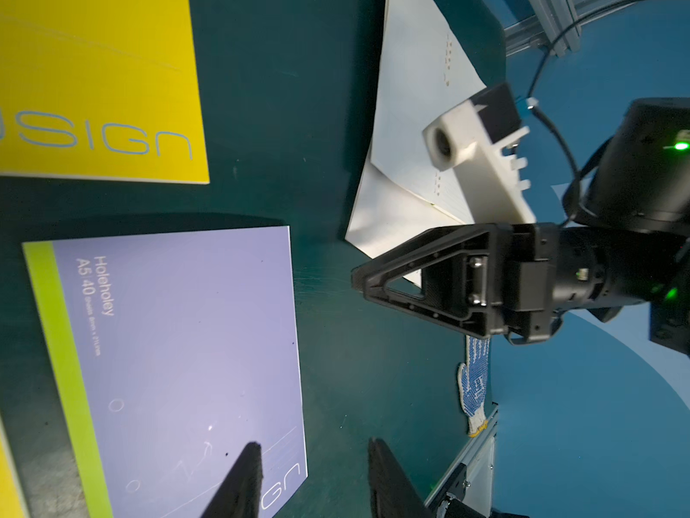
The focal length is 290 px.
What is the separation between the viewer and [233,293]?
18.9 cm

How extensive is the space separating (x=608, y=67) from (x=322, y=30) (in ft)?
1.821

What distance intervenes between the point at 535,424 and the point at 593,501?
156mm

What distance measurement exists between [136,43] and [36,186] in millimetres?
84

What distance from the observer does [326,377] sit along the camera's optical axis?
0.268 metres

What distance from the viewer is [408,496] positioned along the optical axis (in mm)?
66

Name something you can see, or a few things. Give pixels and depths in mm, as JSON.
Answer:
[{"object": "purple cover", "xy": [185, 350], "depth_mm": 167}]

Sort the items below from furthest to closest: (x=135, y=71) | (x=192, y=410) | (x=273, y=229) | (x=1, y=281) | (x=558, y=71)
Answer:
(x=558, y=71), (x=273, y=229), (x=192, y=410), (x=135, y=71), (x=1, y=281)

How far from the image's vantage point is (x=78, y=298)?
0.128m

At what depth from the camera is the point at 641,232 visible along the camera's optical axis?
192 millimetres

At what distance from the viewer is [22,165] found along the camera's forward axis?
0.376 feet

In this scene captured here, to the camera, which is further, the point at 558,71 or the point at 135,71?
the point at 558,71

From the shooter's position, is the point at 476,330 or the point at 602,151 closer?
the point at 476,330

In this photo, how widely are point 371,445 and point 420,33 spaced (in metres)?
0.392

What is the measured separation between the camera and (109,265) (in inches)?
5.41

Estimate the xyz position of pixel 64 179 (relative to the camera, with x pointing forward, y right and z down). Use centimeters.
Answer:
(12.6, -13.3, -3.5)

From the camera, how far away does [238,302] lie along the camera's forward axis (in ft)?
0.632

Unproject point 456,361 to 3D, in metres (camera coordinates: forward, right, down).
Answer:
(0.499, 0.185, 0.162)
